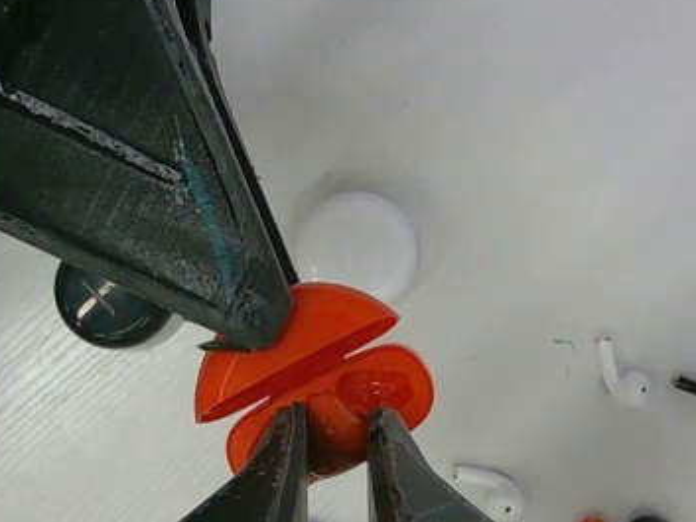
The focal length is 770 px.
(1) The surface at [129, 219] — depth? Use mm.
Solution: 151
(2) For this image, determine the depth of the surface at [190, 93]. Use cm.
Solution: 15.0
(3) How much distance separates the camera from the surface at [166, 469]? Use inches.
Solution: 12.5
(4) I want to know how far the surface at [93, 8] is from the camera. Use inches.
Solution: 6.1
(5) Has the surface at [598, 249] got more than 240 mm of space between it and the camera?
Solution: Yes.
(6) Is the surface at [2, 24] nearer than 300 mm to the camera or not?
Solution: Yes.
